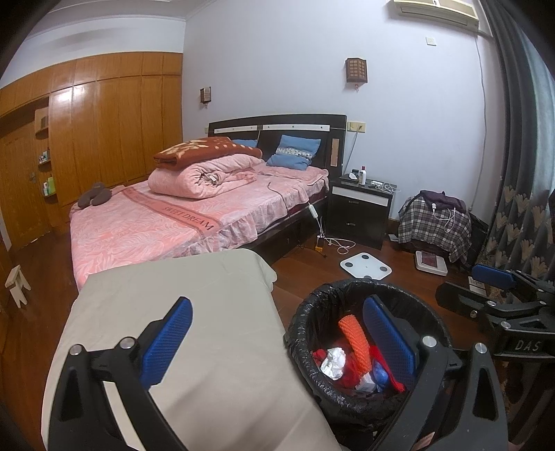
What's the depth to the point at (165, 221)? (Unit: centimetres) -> 97.3
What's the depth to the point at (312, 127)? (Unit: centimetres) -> 180.7
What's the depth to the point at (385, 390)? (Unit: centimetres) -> 32.1
